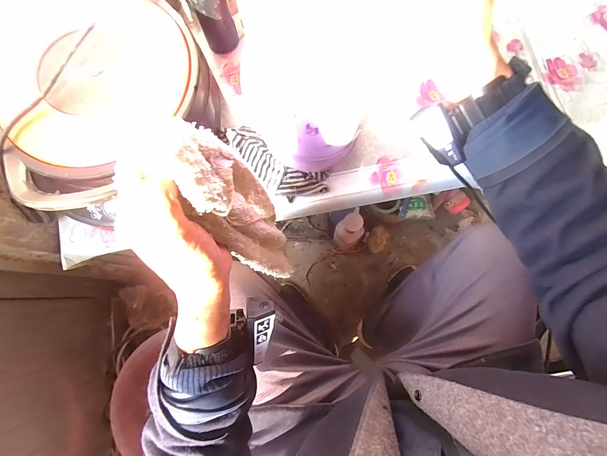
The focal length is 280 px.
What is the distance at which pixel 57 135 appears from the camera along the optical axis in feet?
1.396

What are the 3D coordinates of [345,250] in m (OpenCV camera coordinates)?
(0.133, 0.072, 0.900)

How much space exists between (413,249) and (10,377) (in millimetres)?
1008

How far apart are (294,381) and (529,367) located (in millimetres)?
355

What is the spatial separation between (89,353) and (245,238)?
0.726 metres

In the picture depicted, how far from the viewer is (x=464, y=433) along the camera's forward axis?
201 mm

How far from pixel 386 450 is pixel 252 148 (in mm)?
468

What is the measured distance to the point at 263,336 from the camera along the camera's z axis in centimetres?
29.5

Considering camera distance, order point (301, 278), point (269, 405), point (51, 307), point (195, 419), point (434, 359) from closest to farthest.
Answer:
point (195, 419) < point (269, 405) < point (434, 359) < point (51, 307) < point (301, 278)

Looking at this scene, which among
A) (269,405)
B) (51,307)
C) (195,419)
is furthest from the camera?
(51,307)

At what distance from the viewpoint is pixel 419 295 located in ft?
1.938

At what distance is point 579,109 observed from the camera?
54.1cm

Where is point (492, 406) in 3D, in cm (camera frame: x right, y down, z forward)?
(13.4, 12.6, 20.1)

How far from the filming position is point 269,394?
424 mm

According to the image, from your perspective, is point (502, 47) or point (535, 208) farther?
point (502, 47)

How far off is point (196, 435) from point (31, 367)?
23.54 inches

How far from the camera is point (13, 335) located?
56.0 centimetres

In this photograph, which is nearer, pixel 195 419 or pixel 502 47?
pixel 195 419

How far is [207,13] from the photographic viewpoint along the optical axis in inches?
19.42

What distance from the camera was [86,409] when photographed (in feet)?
2.250

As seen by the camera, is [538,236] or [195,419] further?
[538,236]

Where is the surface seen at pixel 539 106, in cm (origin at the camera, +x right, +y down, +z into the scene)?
(21.7, -11.2, 26.0)

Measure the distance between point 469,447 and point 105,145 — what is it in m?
0.558
